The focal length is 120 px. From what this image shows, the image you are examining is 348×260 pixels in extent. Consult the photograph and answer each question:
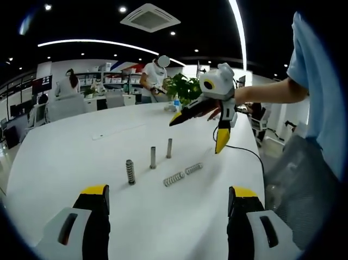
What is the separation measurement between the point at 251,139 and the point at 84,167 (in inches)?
28.87

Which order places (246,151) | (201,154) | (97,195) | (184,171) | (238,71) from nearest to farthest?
(97,195) < (184,171) < (201,154) < (246,151) < (238,71)

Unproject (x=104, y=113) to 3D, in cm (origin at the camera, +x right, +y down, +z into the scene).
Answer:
(-52.4, -16.1, 78.5)

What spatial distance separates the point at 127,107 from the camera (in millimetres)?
1065

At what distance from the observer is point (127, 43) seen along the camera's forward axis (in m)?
3.279

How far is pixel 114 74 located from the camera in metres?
4.635

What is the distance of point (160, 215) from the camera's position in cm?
15.7

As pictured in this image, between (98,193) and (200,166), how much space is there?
25.8cm

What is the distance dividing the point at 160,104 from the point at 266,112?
263.1 cm

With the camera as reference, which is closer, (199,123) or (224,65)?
(224,65)

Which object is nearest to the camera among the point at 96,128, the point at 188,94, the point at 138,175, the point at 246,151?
the point at 138,175

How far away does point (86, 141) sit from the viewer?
0.360 m

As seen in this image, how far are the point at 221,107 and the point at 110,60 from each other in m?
6.483

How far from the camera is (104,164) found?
26.0cm

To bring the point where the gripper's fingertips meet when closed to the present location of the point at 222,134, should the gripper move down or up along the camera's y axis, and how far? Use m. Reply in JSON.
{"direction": "up", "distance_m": 0.058}

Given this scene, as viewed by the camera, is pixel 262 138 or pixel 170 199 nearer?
pixel 170 199

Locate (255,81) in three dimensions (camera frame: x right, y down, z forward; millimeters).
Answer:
(3873, -2461, 3785)

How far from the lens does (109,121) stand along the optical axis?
606mm

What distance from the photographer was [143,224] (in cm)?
13.8

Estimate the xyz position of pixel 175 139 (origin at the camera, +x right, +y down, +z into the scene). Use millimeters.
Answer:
(18, 20, 452)

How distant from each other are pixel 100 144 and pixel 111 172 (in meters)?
0.168

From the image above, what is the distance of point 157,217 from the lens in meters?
0.152

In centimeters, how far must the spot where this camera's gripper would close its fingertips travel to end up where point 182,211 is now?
9.6

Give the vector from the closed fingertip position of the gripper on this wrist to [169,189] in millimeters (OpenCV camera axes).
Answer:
(-7, 56, 102)

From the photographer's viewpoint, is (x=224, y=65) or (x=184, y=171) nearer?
(x=224, y=65)

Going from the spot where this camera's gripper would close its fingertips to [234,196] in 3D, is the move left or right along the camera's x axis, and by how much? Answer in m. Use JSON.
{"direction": "right", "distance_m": 0.051}

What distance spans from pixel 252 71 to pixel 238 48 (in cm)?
161.5
